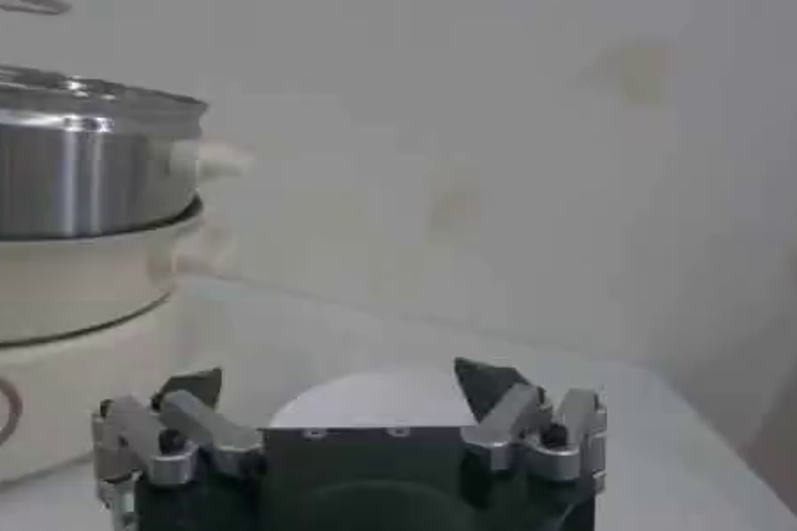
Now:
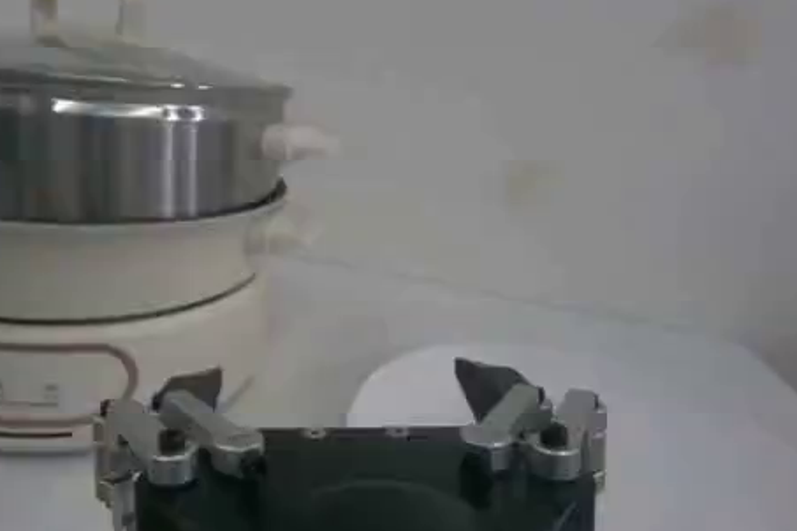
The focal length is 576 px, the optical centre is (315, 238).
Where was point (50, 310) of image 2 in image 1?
out of view
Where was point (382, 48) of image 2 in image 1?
[312, 75]
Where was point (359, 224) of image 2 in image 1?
[283, 250]
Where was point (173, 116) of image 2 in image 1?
[75, 127]
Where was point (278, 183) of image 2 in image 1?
[193, 200]
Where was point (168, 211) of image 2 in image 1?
[68, 228]
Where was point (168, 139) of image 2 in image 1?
[69, 151]
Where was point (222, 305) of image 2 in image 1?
[124, 332]
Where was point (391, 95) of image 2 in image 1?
[319, 123]
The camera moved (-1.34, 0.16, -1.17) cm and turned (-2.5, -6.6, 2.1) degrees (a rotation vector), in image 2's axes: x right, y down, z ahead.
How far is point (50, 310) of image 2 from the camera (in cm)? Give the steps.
Match in image 1: out of view, so can't triangulate
Depth by eye ≈ 31.0 cm
